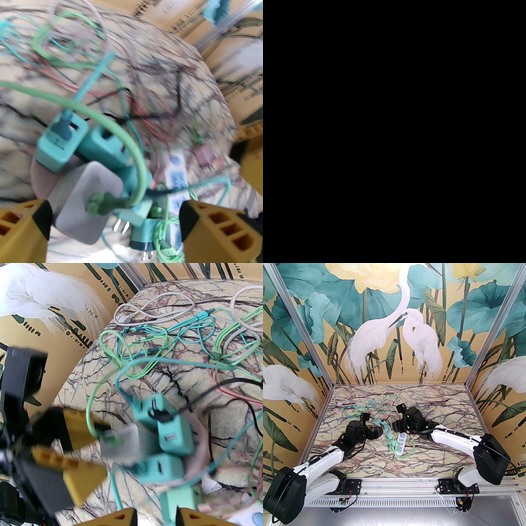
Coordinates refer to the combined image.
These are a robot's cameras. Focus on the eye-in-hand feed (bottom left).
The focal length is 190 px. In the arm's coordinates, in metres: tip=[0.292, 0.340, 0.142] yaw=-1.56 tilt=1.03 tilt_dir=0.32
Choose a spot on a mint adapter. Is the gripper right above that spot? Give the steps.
Mint adapter: pixel (180, 500)
Spot straight below the gripper: (214, 496)
Gap right in the picture ~ -0.032 m
Gap up in the picture ~ -0.002 m
Picture right, in the arm's axes = (cos(yaw), sin(yaw)) = (cos(-1.56), sin(-1.56)) = (0.011, -1.000)
Picture up, in the arm's axes = (-sin(yaw), cos(yaw)) = (1.000, 0.011)
Move = gap right * picture right + gap up * picture up = -0.032 * (0.011, -1.000) + (-0.002) * (1.000, 0.011) = (-0.002, 0.032) m
Goal = tip + move = (0.292, 0.340) + (-0.002, 0.032) = (0.290, 0.372) m
Length of the move = sqrt((-0.002)**2 + 0.032**2) = 0.032 m
Lined up (within 0.02 m)? 0.032 >= 0.02, so no
